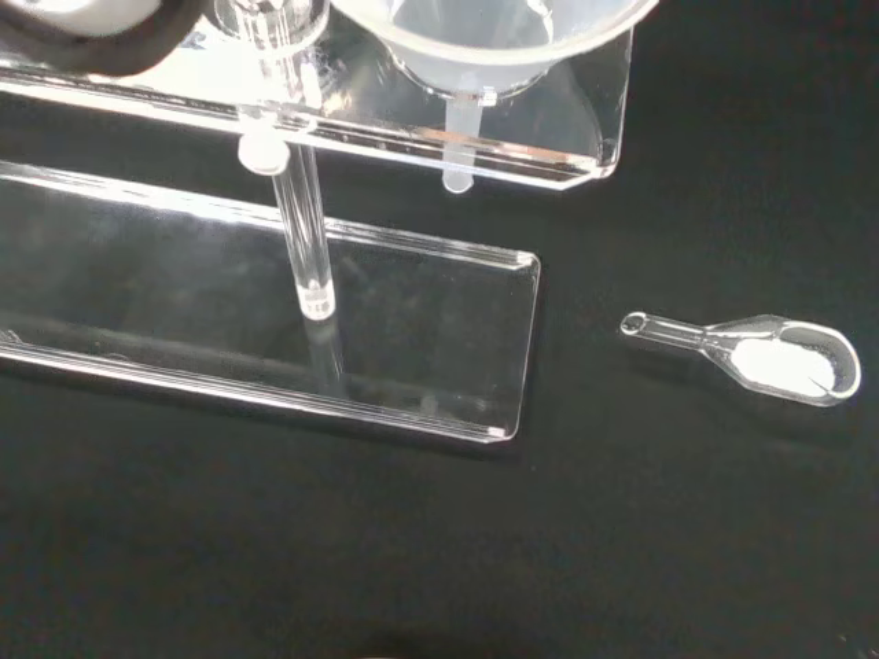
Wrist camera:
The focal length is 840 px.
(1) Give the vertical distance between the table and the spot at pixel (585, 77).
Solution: 186 millimetres
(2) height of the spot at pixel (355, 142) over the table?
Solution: 178 millimetres
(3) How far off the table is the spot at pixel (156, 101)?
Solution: 178 millimetres
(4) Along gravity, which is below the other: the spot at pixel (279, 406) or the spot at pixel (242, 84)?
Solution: the spot at pixel (279, 406)
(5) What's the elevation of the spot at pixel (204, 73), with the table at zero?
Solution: 180 millimetres
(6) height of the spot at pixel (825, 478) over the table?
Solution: 0 millimetres
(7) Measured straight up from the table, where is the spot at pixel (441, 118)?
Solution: 181 millimetres
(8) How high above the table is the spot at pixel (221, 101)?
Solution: 180 millimetres
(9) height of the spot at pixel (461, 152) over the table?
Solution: 179 millimetres
